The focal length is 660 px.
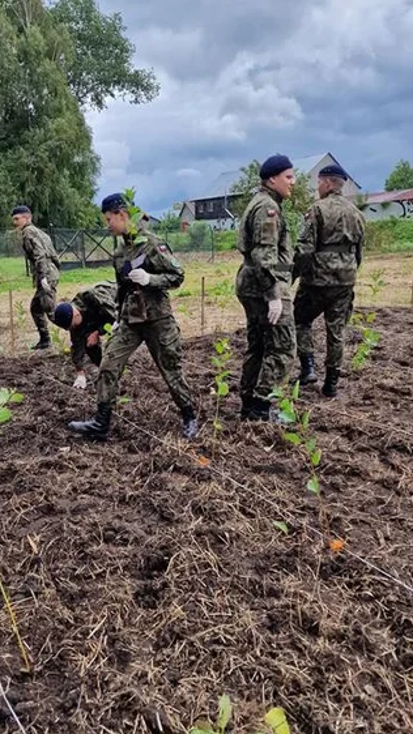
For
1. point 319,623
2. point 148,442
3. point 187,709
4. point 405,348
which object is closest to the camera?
point 187,709

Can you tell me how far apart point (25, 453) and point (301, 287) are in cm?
259

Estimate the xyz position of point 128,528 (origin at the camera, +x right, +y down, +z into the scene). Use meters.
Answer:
(-0.35, 0.72, 2.90)

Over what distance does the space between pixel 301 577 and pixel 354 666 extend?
1.61ft

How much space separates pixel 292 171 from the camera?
13.5 feet

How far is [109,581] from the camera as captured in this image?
2.50 metres

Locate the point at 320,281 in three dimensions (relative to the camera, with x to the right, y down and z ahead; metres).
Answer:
(0.87, -0.65, 5.04)

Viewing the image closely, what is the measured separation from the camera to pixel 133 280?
3.83 meters

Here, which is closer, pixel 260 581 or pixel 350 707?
pixel 350 707

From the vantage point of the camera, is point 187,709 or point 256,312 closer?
point 187,709

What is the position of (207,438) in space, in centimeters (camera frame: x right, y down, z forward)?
(0, 44, 403)

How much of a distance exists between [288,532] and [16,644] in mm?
1233

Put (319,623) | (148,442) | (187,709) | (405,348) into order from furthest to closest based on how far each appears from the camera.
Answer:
(405,348)
(148,442)
(319,623)
(187,709)

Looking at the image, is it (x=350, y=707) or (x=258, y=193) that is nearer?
(x=350, y=707)

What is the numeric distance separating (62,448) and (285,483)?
147 cm

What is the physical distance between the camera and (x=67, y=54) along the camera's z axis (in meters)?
30.1

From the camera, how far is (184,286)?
15249 mm

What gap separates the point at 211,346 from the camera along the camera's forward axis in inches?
294

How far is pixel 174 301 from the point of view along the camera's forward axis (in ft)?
40.0

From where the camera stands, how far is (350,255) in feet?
16.6

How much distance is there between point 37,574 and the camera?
2598 millimetres

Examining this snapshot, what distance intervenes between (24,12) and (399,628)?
33.6 m

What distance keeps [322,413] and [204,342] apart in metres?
3.28
